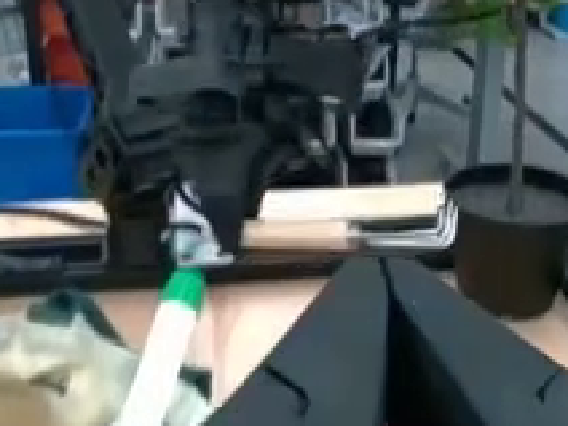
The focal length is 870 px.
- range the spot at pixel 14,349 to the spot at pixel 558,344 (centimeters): 42.0
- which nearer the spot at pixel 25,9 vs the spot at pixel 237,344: spot at pixel 237,344
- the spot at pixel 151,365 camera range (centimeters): 32.6
